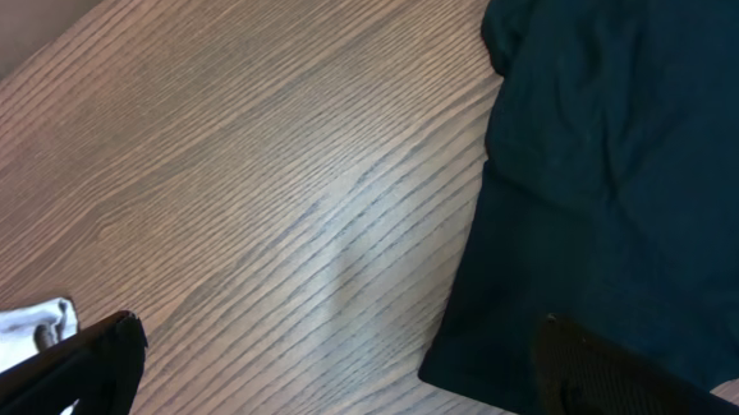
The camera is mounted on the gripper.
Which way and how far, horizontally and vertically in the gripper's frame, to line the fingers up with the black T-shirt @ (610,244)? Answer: 0.171 m right, then 0.072 m down.
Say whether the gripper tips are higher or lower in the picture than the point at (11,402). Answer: Higher.
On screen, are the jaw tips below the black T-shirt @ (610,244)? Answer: Yes.
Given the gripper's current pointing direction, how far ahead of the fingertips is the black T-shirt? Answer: 0.150 m.
